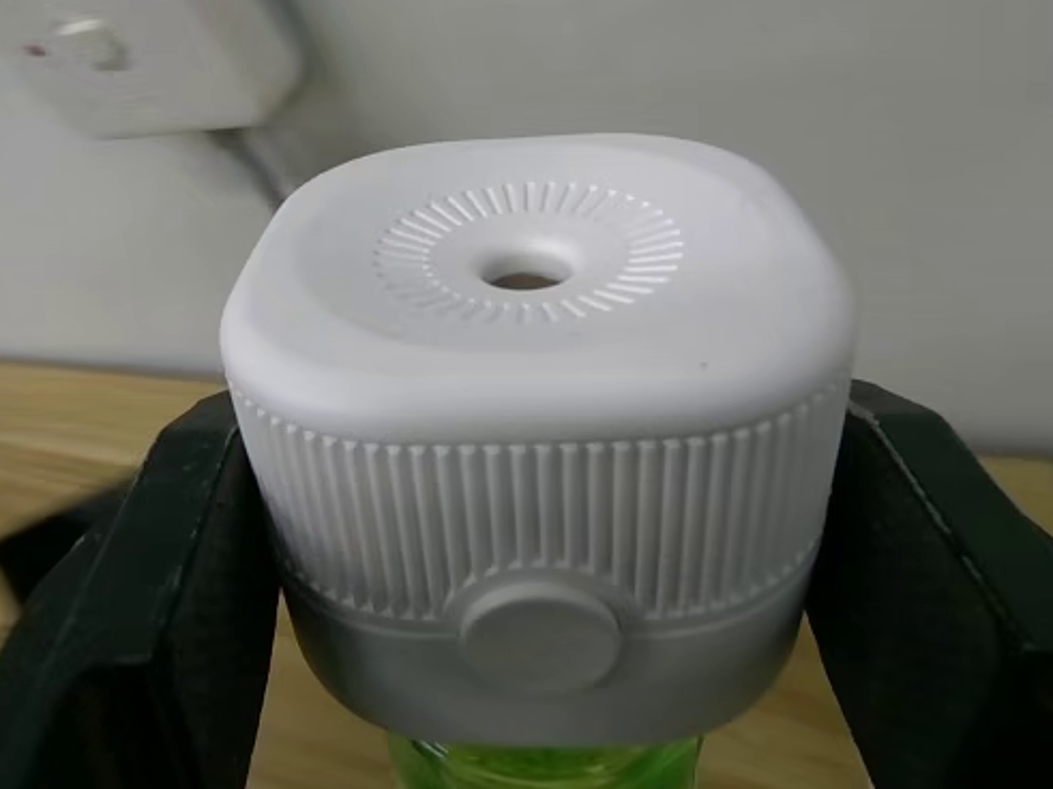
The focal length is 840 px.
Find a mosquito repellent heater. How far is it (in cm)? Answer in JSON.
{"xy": [539, 378], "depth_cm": 6.1}
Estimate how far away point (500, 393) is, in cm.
6.1
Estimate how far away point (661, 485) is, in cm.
6.2
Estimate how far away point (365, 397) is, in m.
0.062
